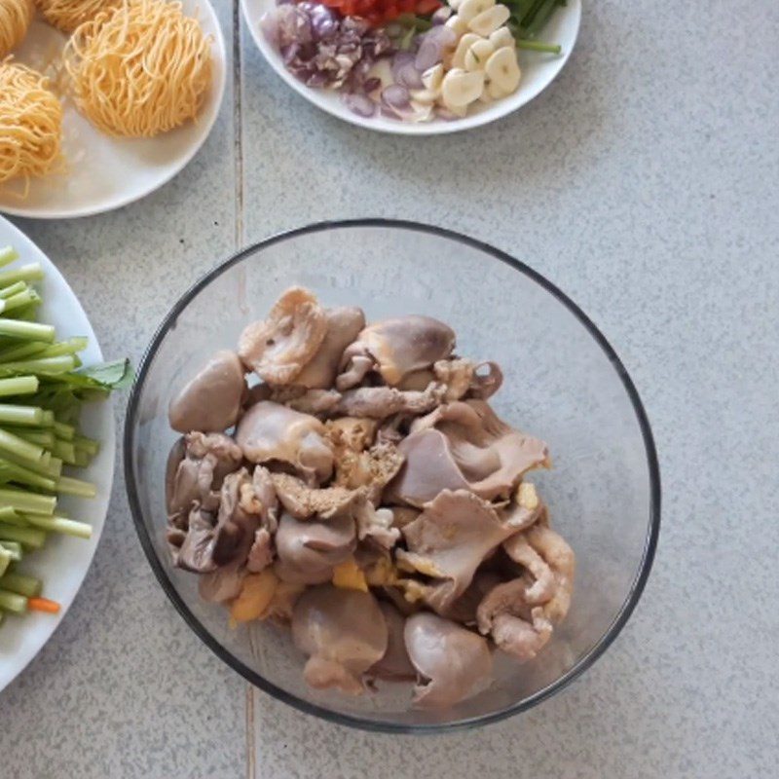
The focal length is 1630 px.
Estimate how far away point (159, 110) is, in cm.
73.4
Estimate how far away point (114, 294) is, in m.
0.74
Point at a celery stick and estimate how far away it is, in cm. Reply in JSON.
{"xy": [59, 526], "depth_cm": 66.6}
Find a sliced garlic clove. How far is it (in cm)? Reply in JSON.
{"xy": [503, 69], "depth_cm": 77.3}
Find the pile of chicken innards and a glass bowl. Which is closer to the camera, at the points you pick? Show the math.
Pile of chicken innards: at (364, 500), depth ≈ 63.8 cm
Glass bowl: at (530, 398), depth ≈ 72.9 cm
Depths: 63.8 < 72.9
Closer: pile of chicken innards
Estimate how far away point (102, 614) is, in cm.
69.6
